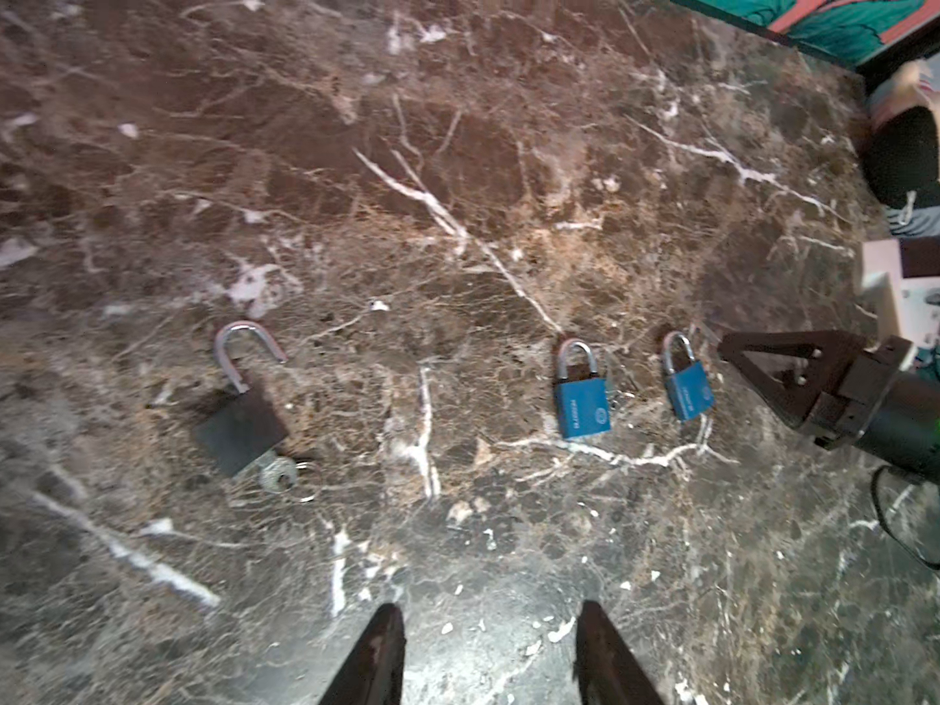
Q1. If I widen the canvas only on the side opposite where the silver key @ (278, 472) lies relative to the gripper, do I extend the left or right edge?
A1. right

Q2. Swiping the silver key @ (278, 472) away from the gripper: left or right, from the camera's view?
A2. left

